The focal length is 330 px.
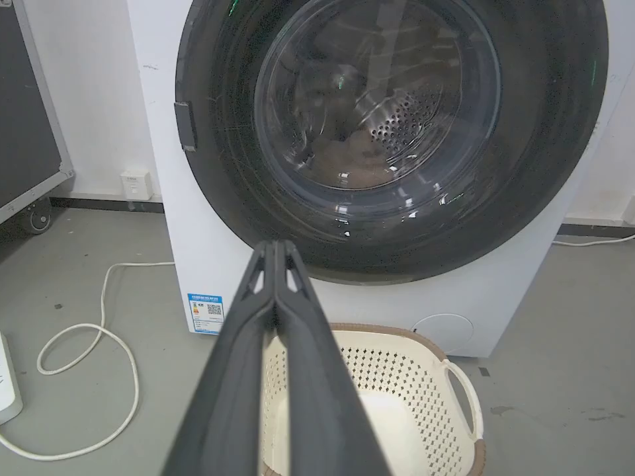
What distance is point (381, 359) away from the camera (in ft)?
1.929

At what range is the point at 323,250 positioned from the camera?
1.626 feet

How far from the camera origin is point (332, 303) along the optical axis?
1.977ft

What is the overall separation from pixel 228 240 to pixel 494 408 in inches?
22.54

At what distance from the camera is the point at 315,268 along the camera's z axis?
50.9cm

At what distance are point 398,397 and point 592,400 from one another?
1.250 feet

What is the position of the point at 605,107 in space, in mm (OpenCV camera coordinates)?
(356, -162, 418)

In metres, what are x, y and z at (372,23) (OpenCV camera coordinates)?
(0.067, -0.263, 0.394)

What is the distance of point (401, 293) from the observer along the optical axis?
1.933 feet

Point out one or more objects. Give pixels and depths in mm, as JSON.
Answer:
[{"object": "door", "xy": [387, 112], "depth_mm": 463}]

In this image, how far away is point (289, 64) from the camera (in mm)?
417

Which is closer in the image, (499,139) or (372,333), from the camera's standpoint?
(499,139)

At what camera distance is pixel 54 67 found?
0.876m

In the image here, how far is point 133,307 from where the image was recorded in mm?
752

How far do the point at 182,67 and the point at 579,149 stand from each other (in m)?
0.476

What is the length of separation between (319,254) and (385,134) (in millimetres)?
201

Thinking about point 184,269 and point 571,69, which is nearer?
point 571,69

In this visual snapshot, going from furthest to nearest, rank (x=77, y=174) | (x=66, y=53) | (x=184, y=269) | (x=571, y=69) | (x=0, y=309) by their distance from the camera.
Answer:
(x=77, y=174) → (x=66, y=53) → (x=0, y=309) → (x=184, y=269) → (x=571, y=69)
